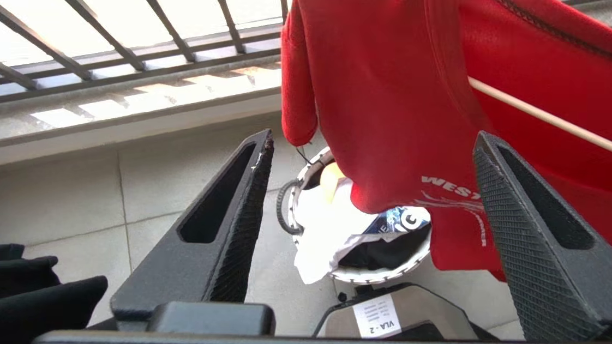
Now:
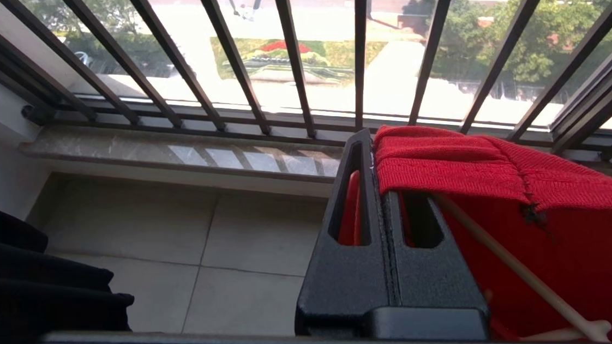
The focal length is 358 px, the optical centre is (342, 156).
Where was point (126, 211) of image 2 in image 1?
[14, 199]
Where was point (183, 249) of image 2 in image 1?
[101, 215]
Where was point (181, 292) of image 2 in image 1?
[117, 254]
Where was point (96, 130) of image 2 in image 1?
out of view
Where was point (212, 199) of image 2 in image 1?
[112, 156]
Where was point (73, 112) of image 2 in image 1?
out of view
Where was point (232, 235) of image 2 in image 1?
[149, 185]
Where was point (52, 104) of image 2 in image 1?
out of view
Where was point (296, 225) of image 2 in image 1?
[212, 155]
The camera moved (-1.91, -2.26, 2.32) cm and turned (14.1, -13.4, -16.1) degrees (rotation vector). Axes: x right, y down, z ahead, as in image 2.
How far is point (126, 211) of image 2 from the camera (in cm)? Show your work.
In image 1: (14, 199)
Lens distortion: small
Without the rotation = (14, 199) rotated by (-14.1, 13.4, 16.1) degrees = (126, 205)
Parallax in y = 205 − 211 = -6 px, too small to triangulate
Depth by eye ≈ 127.3 cm
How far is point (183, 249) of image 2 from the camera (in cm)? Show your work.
In image 1: (101, 215)
Lens distortion: small
Without the rotation = (101, 215) rotated by (-14.1, 13.4, 16.1) degrees = (182, 242)
Parallax in y = 242 − 249 = -7 px, too small to triangulate
Depth by eye ≈ 123.3 cm
